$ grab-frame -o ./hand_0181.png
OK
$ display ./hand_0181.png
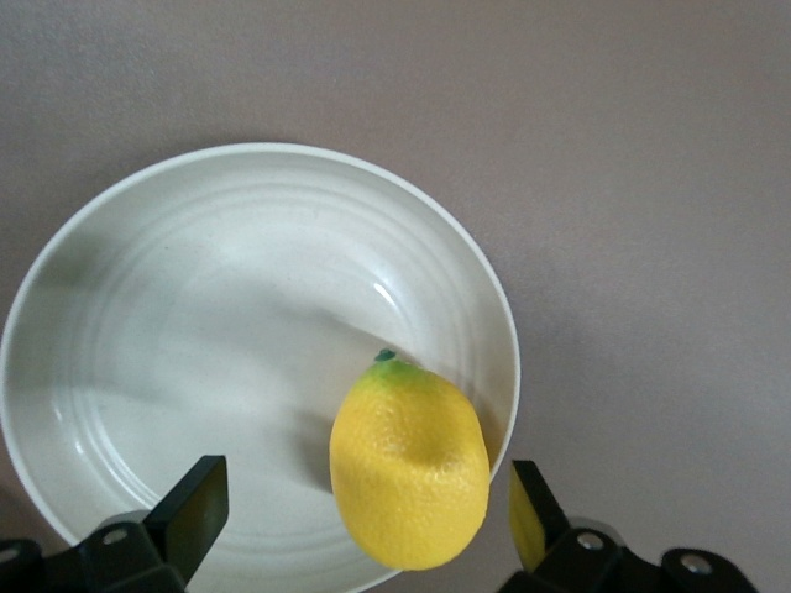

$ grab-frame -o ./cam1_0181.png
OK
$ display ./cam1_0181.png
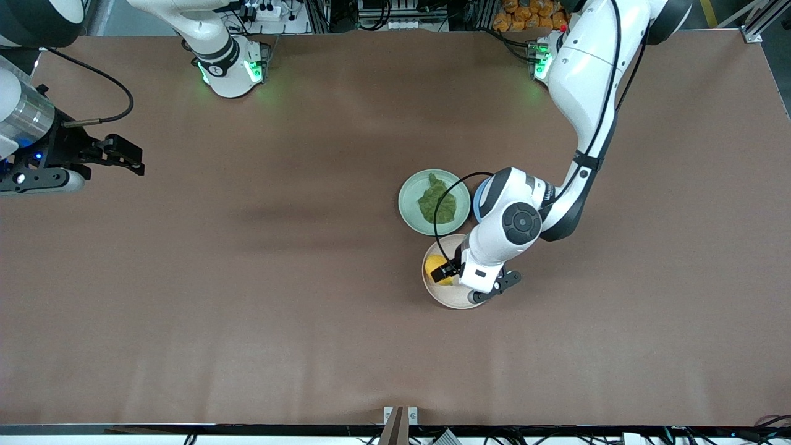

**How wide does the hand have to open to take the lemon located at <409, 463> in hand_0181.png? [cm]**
6.5 cm.

